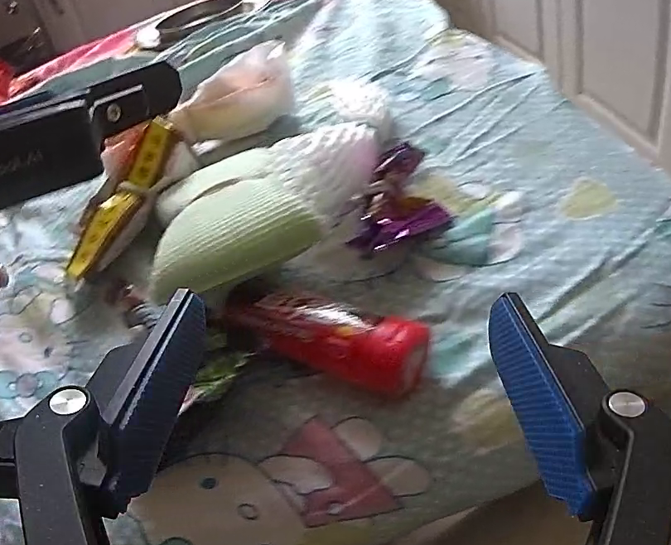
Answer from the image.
### Estimate depth: the point at [325, 467].
7.6 inches

### Are the camera and the point at [608, 364] separated by more than 14 inches? (Y/N)
N

### Can you tell how far the point at [48, 198] is from the camera?
14.7 inches

### What's the as-the-crow-flies distance from the point at [113, 276] to the point at [608, 364]?
10.9 inches

### Distance from camera: which is greater, the point at [364, 132] or the point at [252, 16]?
The point at [252, 16]

### Tell me how far into the scene the point at [113, 276] sits, measured from the camera.
11.7 inches

### how far away is the point at [476, 208] from the camera in this shot
10.7 inches

